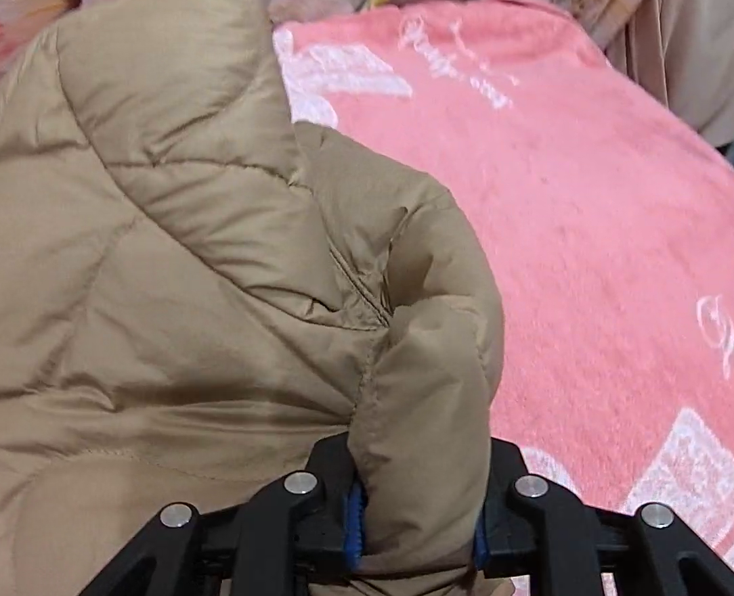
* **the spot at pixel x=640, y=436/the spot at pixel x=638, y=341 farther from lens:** spot at pixel x=638, y=341
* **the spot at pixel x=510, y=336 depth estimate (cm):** 25.3
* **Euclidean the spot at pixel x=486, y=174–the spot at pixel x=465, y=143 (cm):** 4.9
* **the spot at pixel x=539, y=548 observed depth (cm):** 5.8
